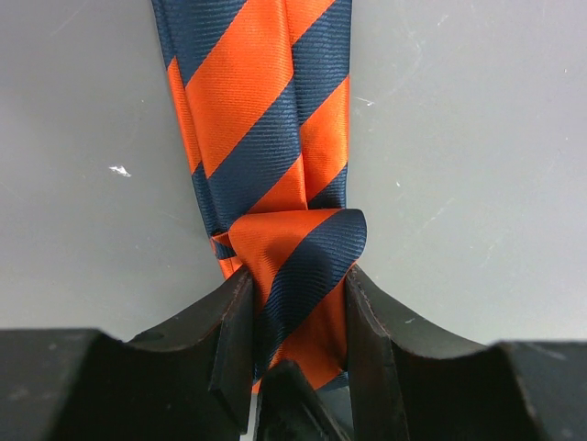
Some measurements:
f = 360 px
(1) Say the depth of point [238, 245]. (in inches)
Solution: 5.1 inches.
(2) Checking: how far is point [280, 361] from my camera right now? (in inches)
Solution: I'd estimate 5.0 inches.
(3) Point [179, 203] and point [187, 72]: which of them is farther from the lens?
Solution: It's point [179, 203].
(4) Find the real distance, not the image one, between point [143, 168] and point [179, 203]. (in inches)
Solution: Somewhere around 0.7 inches.
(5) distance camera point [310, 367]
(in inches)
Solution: Depth: 5.1 inches.
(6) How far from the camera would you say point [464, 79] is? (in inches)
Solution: About 5.0 inches.
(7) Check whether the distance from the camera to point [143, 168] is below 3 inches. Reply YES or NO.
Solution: NO
